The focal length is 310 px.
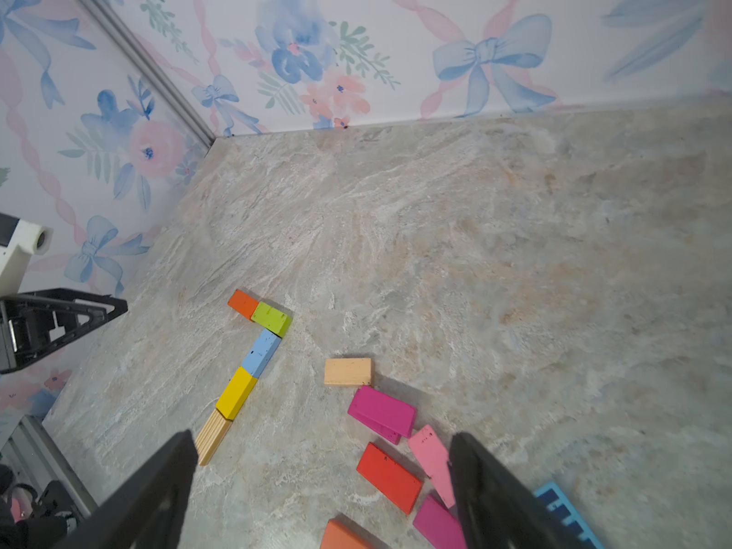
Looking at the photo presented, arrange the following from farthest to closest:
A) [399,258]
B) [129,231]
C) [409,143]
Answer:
[129,231] → [409,143] → [399,258]

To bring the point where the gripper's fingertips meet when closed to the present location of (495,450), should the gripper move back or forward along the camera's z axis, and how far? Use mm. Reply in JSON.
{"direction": "forward", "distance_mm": 218}

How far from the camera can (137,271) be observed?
2.066 feet

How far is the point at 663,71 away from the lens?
42.2 centimetres

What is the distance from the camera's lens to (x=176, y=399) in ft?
1.467

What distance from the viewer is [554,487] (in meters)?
0.279

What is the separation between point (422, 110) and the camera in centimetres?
55.1

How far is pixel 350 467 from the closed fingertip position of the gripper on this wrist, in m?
0.286

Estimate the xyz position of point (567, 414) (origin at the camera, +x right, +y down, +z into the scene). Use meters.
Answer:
(0.184, 0.121, 0.311)

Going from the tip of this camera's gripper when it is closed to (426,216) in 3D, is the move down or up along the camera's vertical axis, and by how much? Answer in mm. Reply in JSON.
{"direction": "up", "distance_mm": 128}

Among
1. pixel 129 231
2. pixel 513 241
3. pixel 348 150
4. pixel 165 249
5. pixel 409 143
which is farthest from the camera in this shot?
pixel 129 231

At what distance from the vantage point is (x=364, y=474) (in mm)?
319

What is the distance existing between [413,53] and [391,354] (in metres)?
0.419

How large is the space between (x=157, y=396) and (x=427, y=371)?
428mm

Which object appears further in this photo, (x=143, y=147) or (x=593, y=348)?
(x=143, y=147)

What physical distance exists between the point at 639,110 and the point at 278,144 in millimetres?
589

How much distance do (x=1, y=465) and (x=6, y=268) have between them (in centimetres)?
48.6

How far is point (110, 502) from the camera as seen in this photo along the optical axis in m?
0.060

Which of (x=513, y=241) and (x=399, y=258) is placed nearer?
(x=513, y=241)

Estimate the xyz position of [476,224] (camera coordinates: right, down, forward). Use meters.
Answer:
(0.141, -0.061, 0.427)

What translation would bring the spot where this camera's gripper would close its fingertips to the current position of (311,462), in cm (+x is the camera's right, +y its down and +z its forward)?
(-5.3, 15.3, 25.8)

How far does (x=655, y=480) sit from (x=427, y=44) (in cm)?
52.2

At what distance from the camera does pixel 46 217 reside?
21.03 inches

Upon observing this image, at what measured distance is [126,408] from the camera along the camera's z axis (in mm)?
470

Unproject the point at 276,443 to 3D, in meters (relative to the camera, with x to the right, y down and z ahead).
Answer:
(-0.114, 0.197, 0.373)

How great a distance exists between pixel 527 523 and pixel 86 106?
0.881m
